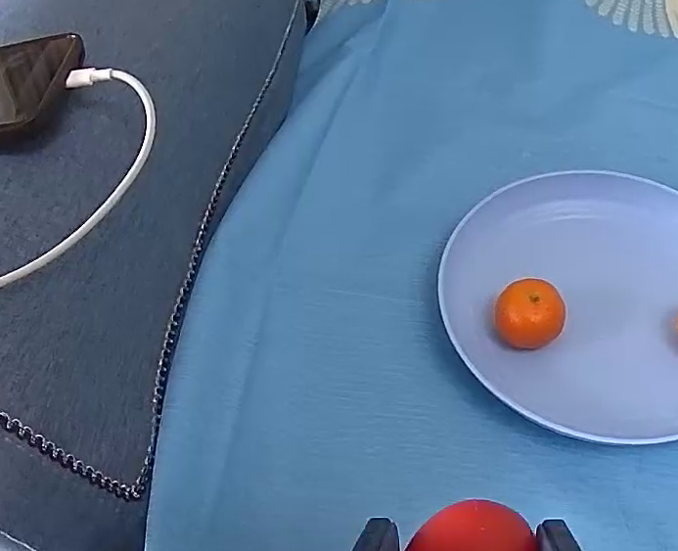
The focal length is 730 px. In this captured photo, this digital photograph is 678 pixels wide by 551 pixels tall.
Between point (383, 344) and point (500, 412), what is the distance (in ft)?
0.247

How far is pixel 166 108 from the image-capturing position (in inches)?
15.60

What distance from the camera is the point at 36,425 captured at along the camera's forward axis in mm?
273

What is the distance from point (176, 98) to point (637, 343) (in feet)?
0.972

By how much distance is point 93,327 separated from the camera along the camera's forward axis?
31.6 centimetres

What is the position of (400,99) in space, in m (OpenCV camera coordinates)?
(0.043, -0.134, 0.542)

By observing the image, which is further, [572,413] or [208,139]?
[208,139]

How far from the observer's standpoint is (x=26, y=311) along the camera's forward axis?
0.286 meters

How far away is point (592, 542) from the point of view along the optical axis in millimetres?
317

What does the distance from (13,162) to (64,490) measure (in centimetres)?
15.0

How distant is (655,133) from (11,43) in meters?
0.441

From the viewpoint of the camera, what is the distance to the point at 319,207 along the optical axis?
469 millimetres

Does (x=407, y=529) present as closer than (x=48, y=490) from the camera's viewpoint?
No

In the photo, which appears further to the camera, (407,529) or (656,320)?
(656,320)

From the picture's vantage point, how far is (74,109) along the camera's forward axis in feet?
1.124

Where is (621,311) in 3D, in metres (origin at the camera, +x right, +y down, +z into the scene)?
(0.162, 0.019, 0.396)

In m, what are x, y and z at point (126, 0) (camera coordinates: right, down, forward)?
(-0.135, -0.170, 0.416)

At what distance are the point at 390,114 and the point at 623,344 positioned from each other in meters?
0.247

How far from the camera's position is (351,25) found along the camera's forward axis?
2.039 feet

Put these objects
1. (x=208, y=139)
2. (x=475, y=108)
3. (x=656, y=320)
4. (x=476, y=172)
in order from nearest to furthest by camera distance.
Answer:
(x=656, y=320), (x=208, y=139), (x=476, y=172), (x=475, y=108)

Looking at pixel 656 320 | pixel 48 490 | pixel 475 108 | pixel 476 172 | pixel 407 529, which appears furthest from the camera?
pixel 475 108

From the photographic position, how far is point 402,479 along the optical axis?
0.348 meters

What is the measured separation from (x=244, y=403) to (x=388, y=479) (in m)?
0.085
